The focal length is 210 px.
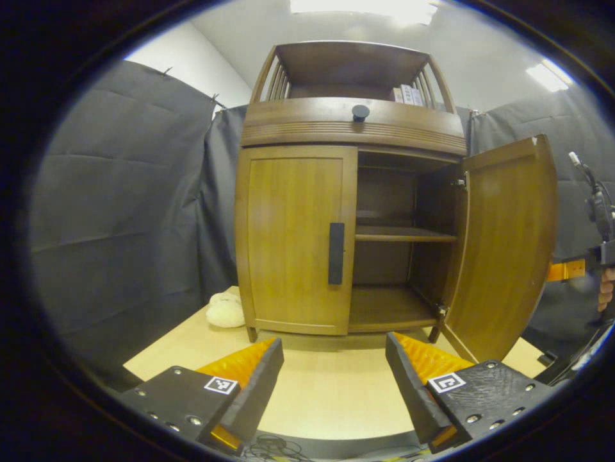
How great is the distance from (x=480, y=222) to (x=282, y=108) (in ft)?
2.067

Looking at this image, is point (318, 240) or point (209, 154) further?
point (209, 154)

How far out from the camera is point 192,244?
128.0cm

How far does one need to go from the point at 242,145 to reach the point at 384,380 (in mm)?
839

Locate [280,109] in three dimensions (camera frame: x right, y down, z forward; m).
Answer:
(-0.084, -0.386, 0.480)

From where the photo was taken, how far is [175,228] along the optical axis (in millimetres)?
1145

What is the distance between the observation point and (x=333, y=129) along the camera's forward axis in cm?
46.7

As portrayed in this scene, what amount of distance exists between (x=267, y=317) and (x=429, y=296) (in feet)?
1.879

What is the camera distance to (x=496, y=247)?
30.9cm

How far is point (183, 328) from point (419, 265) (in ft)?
3.367

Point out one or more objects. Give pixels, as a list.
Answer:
- table [328,392]

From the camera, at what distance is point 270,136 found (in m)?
0.491

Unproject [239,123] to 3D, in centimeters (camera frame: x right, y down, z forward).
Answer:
(-55.5, -94.6, 133.9)

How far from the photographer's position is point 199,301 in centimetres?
126.0

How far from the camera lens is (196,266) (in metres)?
1.294

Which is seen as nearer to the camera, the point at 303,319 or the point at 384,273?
the point at 303,319

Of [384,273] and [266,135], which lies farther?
[384,273]

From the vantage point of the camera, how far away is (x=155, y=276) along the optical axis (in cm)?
94.7
